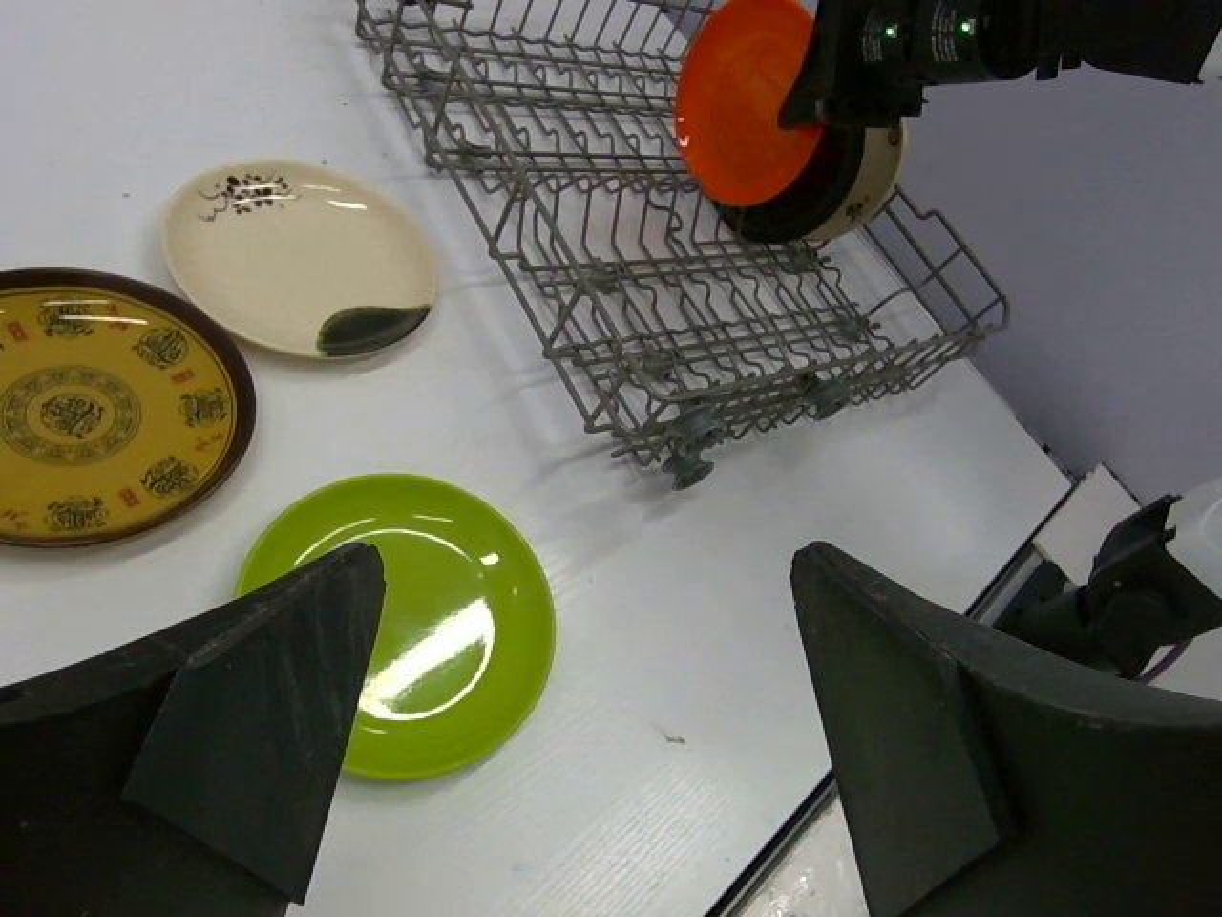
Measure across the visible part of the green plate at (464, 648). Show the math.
Actual size ≈ 14.8 cm
Opposite edges: (334, 485), (491, 751)
Size in the image = √((491 − 334)² + (751 − 485)²) = 309 px
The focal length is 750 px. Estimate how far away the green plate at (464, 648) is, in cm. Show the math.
Distance from the camera = focal length × actual size / size in the image = 750 × 14.8 / 309 = 35.9 cm
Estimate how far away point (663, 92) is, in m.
0.736
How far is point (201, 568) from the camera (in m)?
0.334
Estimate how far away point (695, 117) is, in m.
0.609
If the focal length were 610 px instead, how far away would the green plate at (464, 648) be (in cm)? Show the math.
Distance from the camera = focal length × actual size / size in the image = 610 × 14.8 / 309 = 29.2 cm
